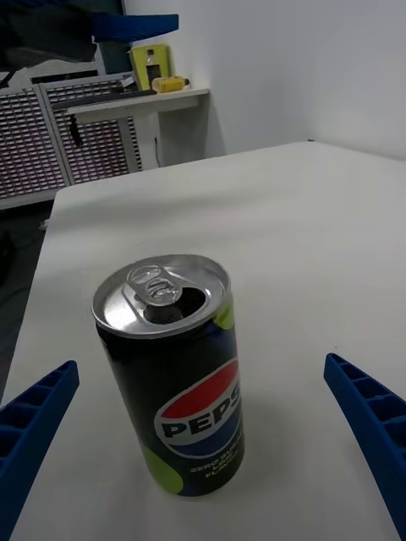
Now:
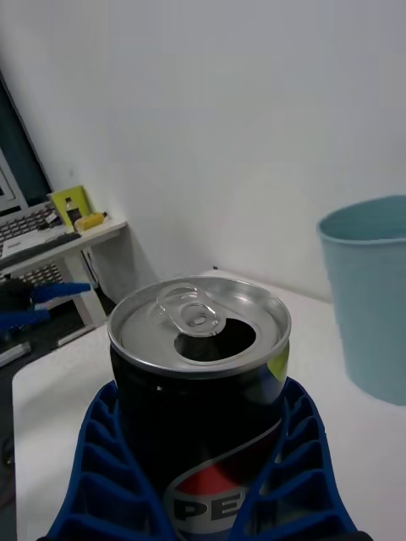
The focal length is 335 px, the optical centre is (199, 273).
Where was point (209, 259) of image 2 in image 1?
[305, 132]
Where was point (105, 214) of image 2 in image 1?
[186, 81]
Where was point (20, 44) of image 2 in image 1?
out of view
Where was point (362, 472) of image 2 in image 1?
out of view
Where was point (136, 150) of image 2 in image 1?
out of view
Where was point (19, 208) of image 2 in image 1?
[97, 73]
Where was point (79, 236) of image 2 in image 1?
[153, 93]
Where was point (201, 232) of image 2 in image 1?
[306, 89]
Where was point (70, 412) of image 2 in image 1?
[109, 223]
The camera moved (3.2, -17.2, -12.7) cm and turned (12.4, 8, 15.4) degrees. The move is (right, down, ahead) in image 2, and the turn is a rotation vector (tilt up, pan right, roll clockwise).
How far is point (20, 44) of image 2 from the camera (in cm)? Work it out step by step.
In image 1: out of view, so can't triangulate
Depth by eye ≈ 184.3 cm
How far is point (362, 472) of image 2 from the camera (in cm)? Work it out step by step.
In image 1: out of view, so can't triangulate
Depth by eye ≈ 34.7 cm
